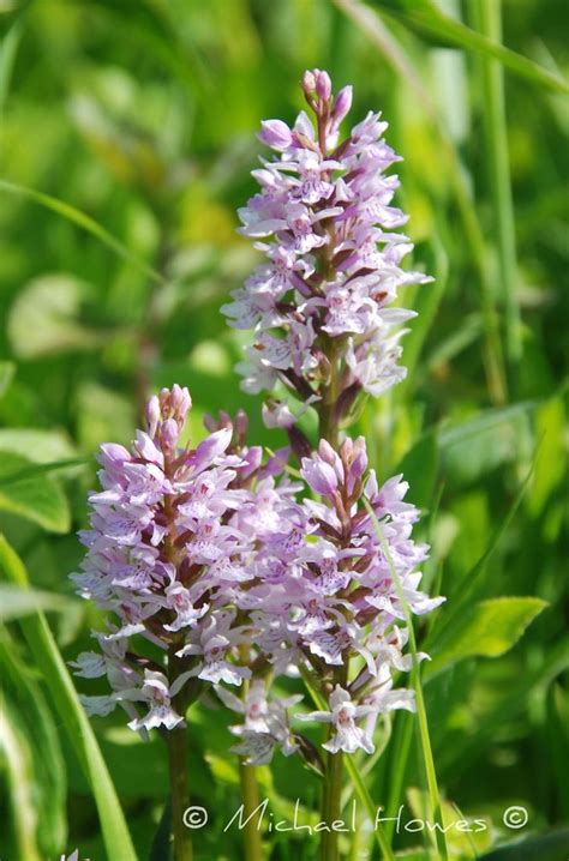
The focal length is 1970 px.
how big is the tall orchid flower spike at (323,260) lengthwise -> 3.0 inches.
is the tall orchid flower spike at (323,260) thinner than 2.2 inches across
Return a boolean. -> True
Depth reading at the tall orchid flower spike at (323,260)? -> 16.6 inches.
